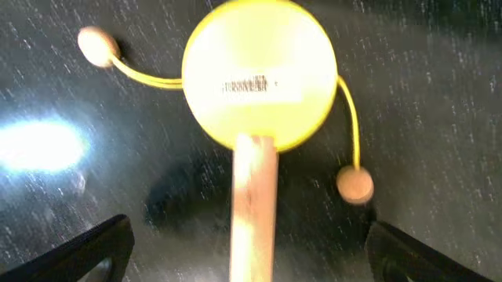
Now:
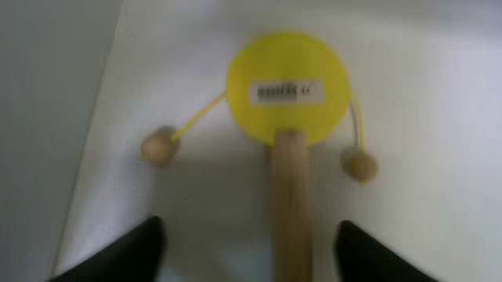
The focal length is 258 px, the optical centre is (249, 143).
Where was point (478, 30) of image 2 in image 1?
out of view
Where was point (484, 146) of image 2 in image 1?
out of view
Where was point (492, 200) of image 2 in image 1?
out of view
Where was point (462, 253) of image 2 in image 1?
out of view
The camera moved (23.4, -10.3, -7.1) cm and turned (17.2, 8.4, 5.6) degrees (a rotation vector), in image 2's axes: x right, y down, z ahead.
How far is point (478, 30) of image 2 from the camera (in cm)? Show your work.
In image 1: out of view, so can't triangulate
Depth ≈ 13.3 cm
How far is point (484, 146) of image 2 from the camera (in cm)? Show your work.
In image 1: out of view, so can't triangulate
Depth ≈ 12.4 cm
